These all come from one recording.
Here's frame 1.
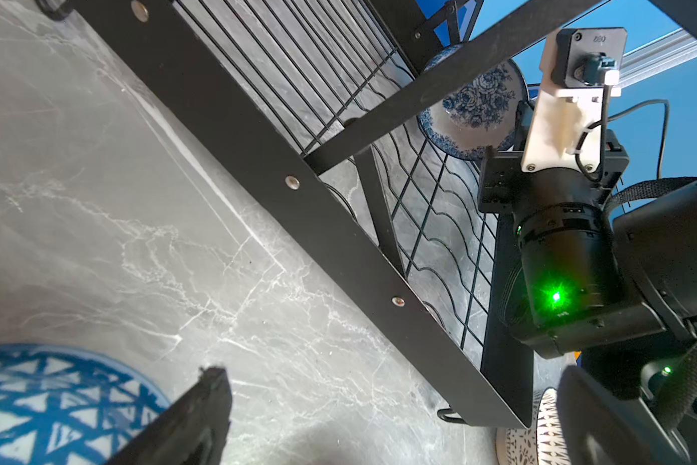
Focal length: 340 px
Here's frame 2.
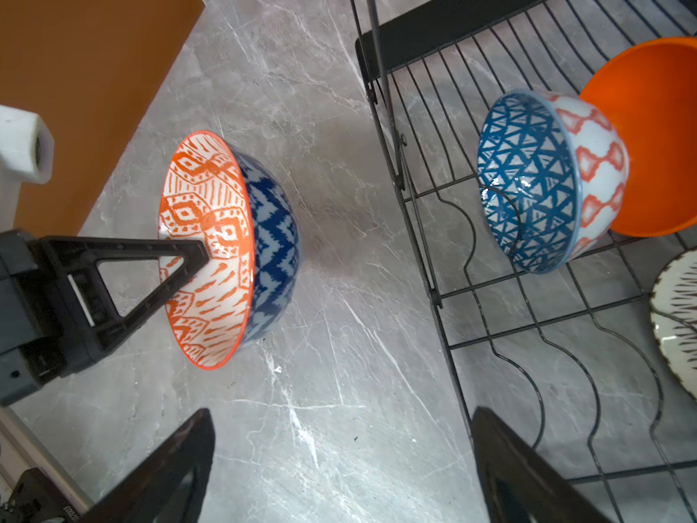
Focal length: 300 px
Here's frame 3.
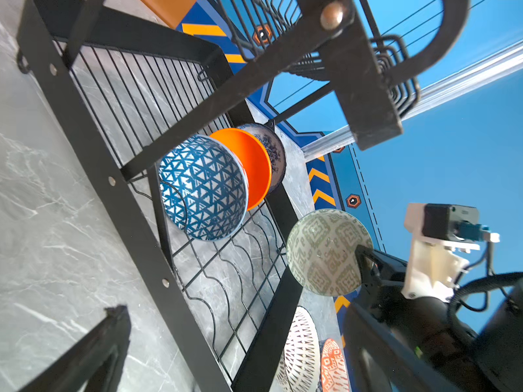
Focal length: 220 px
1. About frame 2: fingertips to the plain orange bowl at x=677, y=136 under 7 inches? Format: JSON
{"value": false}
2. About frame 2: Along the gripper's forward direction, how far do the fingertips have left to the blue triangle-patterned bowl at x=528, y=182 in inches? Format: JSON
{"value_in": 7}
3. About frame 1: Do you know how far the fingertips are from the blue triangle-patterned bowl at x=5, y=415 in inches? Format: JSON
{"value_in": 5}
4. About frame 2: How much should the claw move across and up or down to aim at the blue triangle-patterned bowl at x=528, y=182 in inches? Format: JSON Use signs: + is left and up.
{"left_in": -6, "up_in": 1}
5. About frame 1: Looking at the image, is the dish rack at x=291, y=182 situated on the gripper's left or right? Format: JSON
{"value": "left"}
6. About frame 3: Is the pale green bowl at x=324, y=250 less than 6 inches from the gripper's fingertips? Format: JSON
{"value": false}
